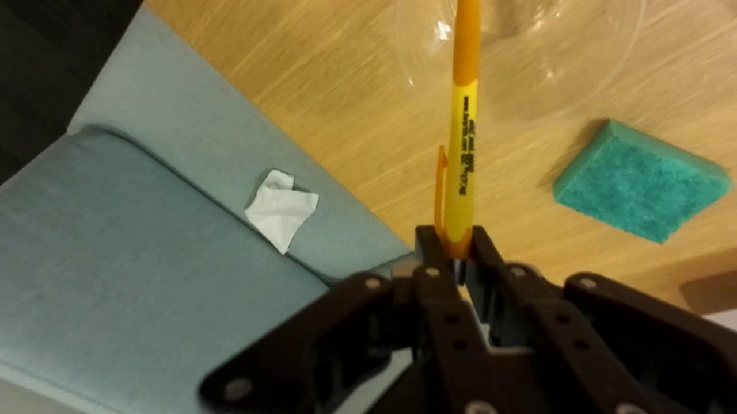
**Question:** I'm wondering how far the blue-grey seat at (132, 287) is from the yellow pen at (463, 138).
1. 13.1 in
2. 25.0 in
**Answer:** 2.

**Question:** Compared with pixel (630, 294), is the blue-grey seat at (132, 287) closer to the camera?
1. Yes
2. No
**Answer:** 2.

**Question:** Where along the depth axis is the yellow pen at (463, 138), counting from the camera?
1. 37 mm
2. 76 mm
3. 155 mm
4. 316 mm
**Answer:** 3.

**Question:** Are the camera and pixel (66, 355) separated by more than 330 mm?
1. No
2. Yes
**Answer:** 2.

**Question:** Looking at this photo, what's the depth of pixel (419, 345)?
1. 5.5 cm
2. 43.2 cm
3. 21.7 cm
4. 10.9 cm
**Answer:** 4.

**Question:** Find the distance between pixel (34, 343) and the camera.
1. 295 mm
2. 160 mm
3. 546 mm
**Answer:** 3.

